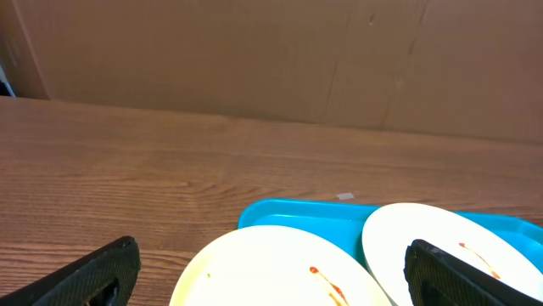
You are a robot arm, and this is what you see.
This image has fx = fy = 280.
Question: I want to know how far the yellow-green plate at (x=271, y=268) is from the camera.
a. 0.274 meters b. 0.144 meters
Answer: a

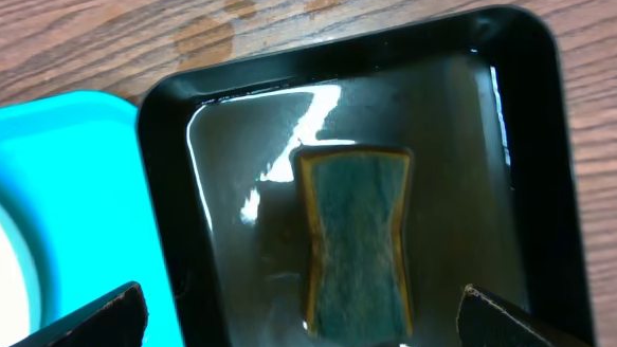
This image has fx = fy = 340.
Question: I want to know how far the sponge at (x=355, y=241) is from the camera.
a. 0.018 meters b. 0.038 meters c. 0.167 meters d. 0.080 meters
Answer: c

